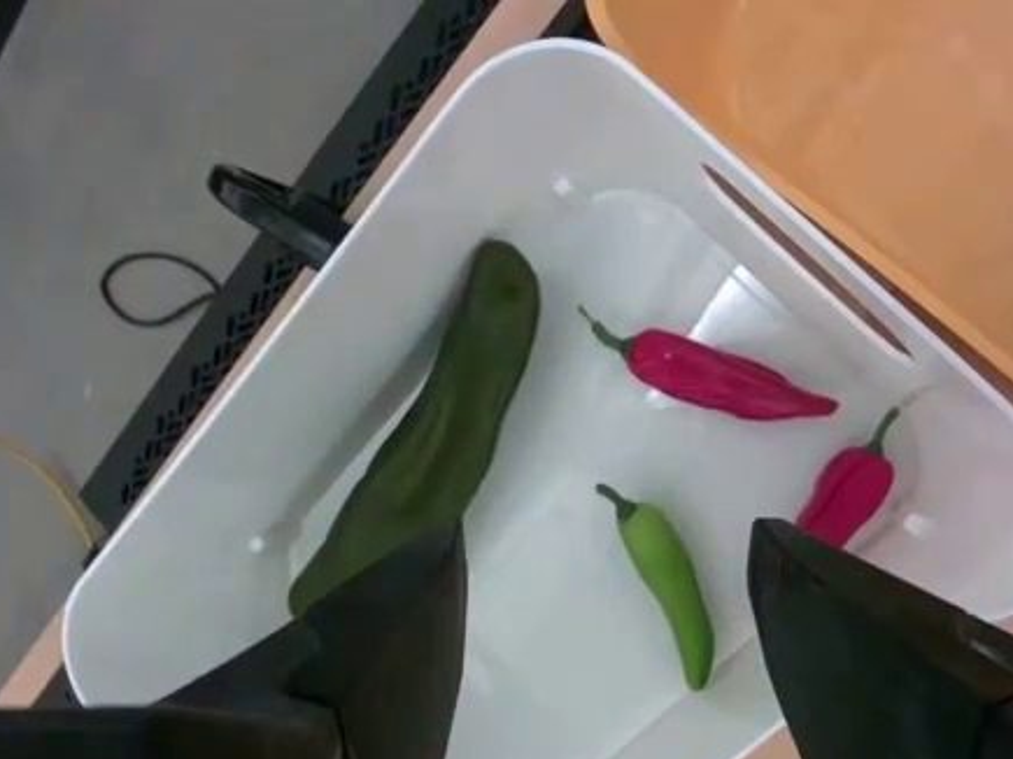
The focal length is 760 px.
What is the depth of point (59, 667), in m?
0.287
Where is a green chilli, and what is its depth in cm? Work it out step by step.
Pixel: (669, 580)
Endpoints: (633, 502), (712, 670)
Span in the image = sqrt((712 - 633)^2 + (670 - 502)^2) = 186 px
Real span: about 5.3 cm
Depth = focal length * real span / span in the image = 760 * 5.3 / 186 = 21.7 cm
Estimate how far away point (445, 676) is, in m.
0.091
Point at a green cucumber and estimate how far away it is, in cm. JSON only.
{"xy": [438, 431], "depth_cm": 20.3}
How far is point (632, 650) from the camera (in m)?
0.226
